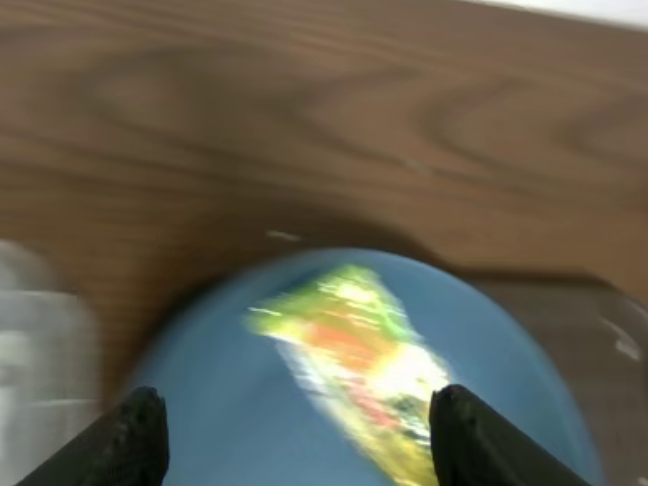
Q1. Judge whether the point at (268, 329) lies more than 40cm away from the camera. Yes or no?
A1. No.

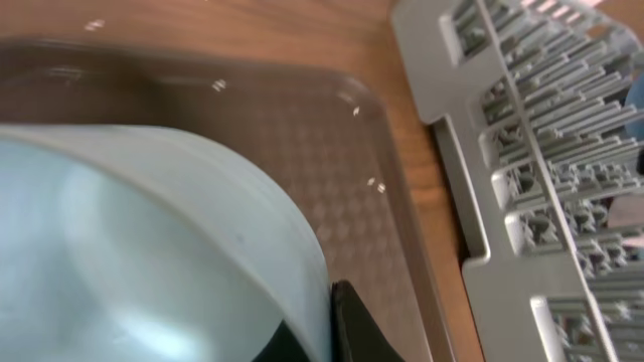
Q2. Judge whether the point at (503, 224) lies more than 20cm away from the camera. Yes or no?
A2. Yes.

